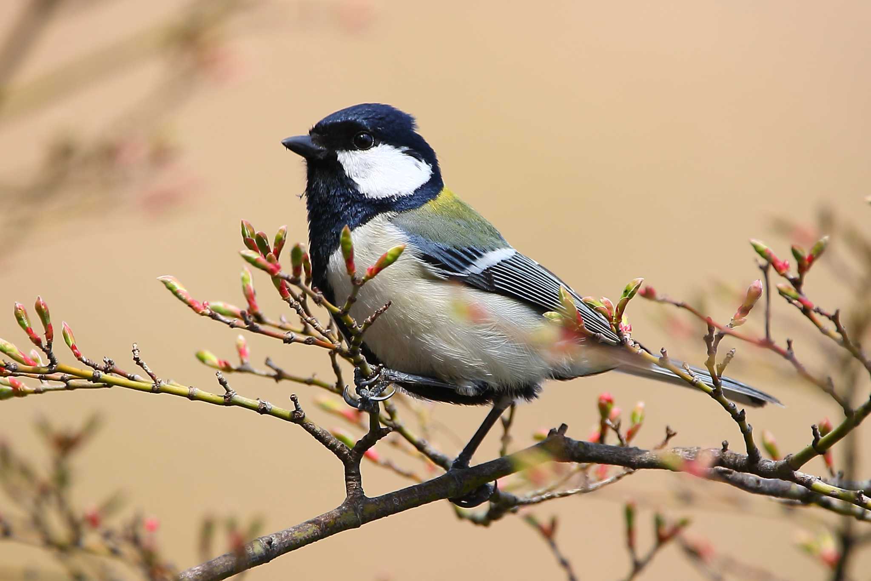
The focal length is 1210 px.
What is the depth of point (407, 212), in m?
0.307
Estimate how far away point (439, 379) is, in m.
0.295
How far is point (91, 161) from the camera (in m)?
0.262
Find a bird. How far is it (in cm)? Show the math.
Position in the image: (445, 277)
Edge pixels: (288, 138), (776, 402)
Size in pixels = √((776 - 288)² + (402 - 138)²) = 555 px
Real size ≈ 13.8 cm
Distance from the camera = focal length × real size / size in pixels = 1210 × 13.8 / 555 = 30.1 cm
